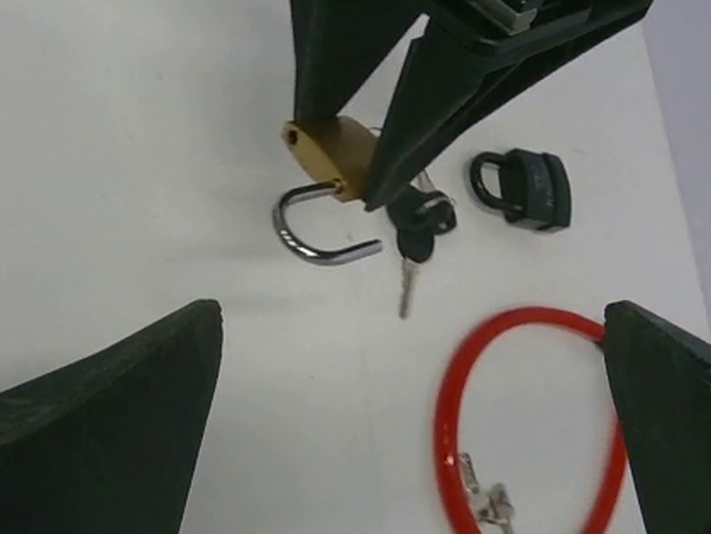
**Question:** Looking at this photo, what's the depth of the spot at (446, 273)? Use cm. Round it.
**Answer:** 41 centimetres

**Question:** Is the spot at (110, 351) farther from the camera than the spot at (437, 275), or is it the other way around?
**Answer:** the spot at (437, 275)

**Question:** Not the pixel distance, the real one: how far is the spot at (633, 61) from the spot at (312, 194)? Use cm. Round it.
**Answer:** 49 centimetres

**Question:** How far does the camera sit from the spot at (122, 311)? Use cm. Round it.
**Answer:** 28 centimetres

